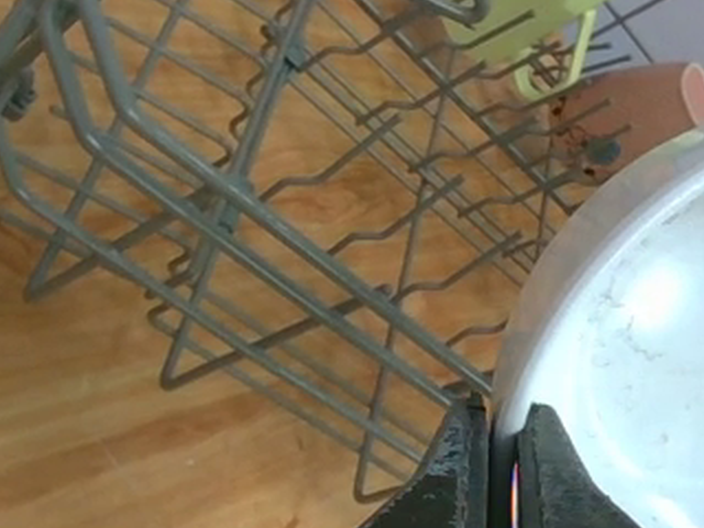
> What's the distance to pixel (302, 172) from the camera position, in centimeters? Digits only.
54.2
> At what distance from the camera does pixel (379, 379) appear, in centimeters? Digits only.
48.5
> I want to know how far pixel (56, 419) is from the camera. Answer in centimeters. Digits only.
39.4
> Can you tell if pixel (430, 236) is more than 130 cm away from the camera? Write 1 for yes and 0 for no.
0
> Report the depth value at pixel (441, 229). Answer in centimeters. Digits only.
60.9
